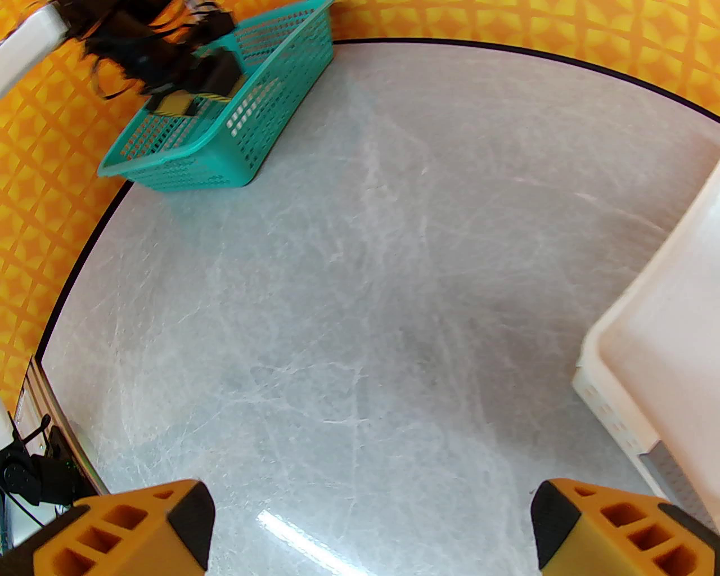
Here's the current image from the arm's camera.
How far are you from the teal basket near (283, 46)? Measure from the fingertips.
~43.6 centimeters
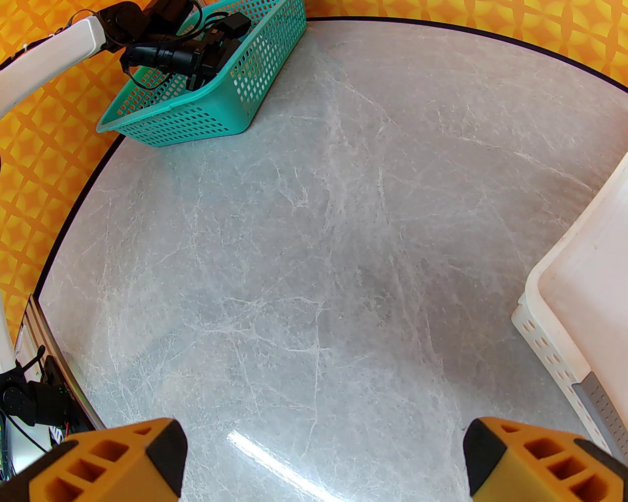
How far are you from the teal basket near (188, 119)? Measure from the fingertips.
~37.5 centimeters
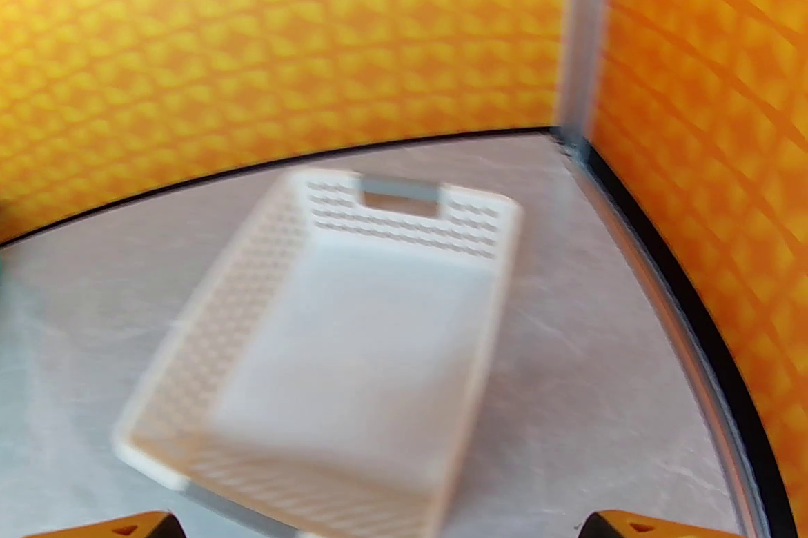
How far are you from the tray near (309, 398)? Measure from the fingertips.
~27.4 centimeters
